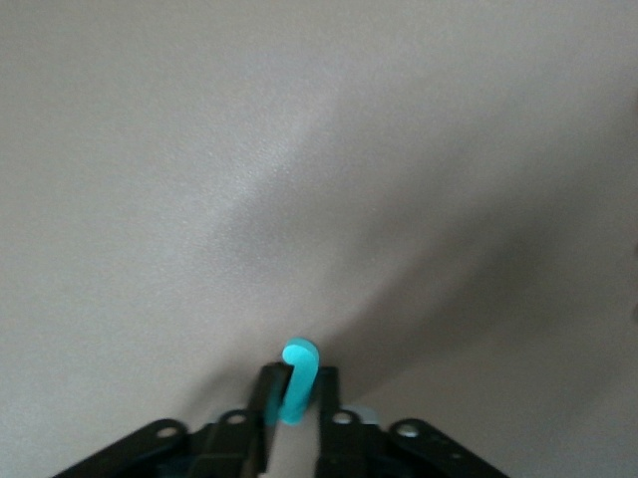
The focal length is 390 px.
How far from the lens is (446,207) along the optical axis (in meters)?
0.151

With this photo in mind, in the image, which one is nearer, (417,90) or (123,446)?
(123,446)

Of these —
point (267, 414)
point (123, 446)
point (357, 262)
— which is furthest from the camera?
point (357, 262)

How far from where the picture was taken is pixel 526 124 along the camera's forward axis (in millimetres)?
147

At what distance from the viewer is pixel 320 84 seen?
0.149m

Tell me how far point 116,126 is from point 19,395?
0.123 m

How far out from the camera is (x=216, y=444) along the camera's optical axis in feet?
0.333

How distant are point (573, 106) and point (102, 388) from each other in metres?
0.222

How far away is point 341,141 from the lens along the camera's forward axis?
0.493 ft

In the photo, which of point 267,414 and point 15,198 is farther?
point 15,198

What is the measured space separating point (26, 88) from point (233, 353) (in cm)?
13.5

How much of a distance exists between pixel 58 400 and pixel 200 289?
0.266 feet

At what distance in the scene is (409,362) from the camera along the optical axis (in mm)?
158

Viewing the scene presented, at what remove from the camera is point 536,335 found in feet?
0.507

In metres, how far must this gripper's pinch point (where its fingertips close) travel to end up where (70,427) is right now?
0.100

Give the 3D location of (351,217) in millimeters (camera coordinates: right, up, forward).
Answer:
(12, 10, 153)

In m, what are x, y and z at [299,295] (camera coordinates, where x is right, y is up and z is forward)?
(-0.009, -0.021, 0.157)

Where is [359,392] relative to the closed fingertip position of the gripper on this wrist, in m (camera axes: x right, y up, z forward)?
(0.026, 0.000, -0.005)

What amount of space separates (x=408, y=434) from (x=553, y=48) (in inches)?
5.76

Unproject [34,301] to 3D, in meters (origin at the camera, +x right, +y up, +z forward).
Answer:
(-0.121, -0.024, 0.161)

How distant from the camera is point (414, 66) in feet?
0.481

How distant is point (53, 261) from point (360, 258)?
127mm

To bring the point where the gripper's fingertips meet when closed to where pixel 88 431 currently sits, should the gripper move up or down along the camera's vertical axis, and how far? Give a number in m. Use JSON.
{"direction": "down", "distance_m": 0.019}

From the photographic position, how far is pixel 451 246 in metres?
0.153

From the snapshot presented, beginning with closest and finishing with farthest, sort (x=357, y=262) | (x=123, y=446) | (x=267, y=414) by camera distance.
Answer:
(x=123, y=446) < (x=267, y=414) < (x=357, y=262)

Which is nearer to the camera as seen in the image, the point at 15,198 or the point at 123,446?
the point at 123,446

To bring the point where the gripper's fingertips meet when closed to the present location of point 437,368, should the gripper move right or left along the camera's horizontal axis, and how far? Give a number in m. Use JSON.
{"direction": "right", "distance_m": 0.057}
